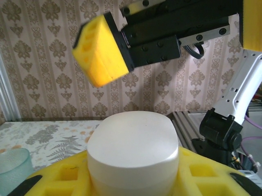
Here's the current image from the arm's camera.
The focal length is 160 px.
Query: Would you say point (x=132, y=54) is behind the case at pixel (x=133, y=151), depth-wise, from the camera's view? Yes or no?
Result: Yes.
Query: Would you say point (x=240, y=136) lies more than 0.2 metres from where the camera is? Yes or no?
Result: Yes.
Query: Give me the depth of point (x=87, y=71). Answer in a sentence.
Result: Measured from the camera, point (x=87, y=71) is 0.106 metres away.
Query: Say the depth of point (x=215, y=52). Answer in a sentence.
Result: From the lens, point (x=215, y=52) is about 0.636 metres away.
Query: From this vantage point, how far off is point (x=126, y=143)? Answer in a sentence.
Result: The camera sees point (x=126, y=143) at a depth of 0.065 metres.
Query: depth check: point (x=150, y=35) vs point (x=142, y=108), which is farther
Answer in a sentence.
Result: Depth comparison of point (x=150, y=35) and point (x=142, y=108): the farther is point (x=142, y=108).
